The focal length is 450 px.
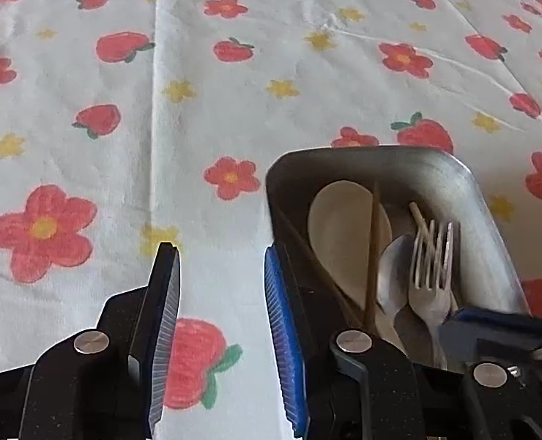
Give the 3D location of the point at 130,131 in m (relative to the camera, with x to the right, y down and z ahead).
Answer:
(-0.099, -0.061, 0.302)

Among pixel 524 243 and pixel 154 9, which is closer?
pixel 524 243

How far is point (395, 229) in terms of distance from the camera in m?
0.28

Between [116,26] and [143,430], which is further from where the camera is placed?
[116,26]

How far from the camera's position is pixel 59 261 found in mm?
239

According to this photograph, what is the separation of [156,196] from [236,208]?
0.05 metres

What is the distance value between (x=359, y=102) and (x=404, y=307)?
17.6cm

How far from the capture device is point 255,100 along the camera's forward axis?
1.098ft

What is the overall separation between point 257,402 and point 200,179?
0.14 metres

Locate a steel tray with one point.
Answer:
(480, 188)

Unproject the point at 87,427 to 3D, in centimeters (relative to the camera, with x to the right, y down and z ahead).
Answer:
(-2.9, 3.6, 6.5)

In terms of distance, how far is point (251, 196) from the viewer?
0.928 ft

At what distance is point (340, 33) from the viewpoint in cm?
40.6

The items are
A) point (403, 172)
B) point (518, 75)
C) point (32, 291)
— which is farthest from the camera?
point (518, 75)

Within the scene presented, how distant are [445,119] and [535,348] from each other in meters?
0.25

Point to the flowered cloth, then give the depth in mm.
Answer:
[150, 101], 322 mm

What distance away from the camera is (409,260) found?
0.25 meters

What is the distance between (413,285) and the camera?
0.24 metres

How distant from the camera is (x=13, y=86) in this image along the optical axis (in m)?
0.32
